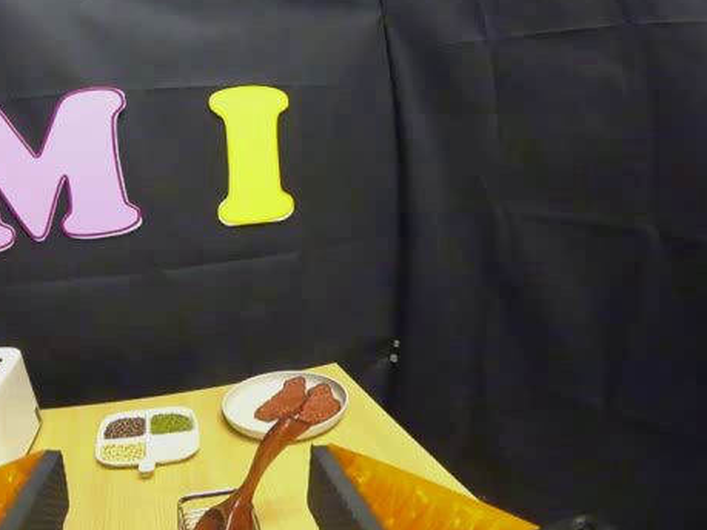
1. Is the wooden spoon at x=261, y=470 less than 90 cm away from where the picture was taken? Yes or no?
Yes
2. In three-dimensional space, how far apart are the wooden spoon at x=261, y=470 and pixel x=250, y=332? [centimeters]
60.8 cm
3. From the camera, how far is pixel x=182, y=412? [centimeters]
75.1 cm
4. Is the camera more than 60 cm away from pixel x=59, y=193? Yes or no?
Yes
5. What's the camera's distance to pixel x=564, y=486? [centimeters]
88.3 cm
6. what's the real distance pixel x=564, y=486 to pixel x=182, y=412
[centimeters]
80.6 cm
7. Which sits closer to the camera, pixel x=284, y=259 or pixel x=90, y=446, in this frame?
Pixel x=90, y=446
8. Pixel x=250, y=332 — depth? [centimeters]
102.1 cm
